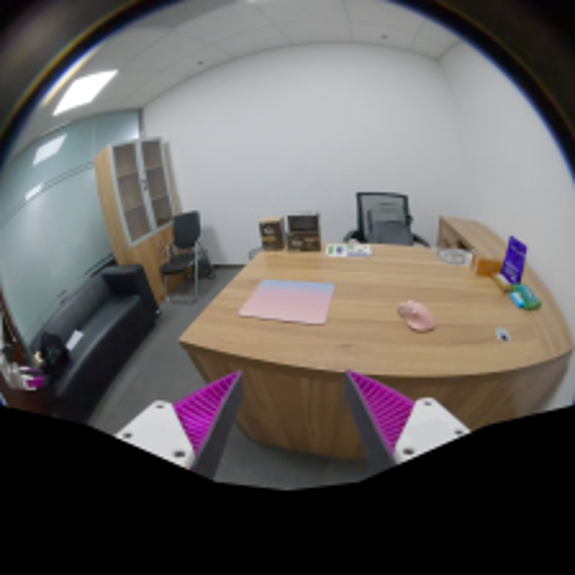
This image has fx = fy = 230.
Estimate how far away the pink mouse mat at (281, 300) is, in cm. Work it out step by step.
Real size ≈ 25.2 cm
Edges: (251, 299), (330, 304)
Size in the image = √((330 − 251)² + (304 − 299)²) = 79 px
Distance from the camera = focal length × real size / size in the image = 230 × 25.2 / 79 = 73.4 cm
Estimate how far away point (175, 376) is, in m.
1.33
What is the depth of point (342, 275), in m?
0.79
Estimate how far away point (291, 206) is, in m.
2.15
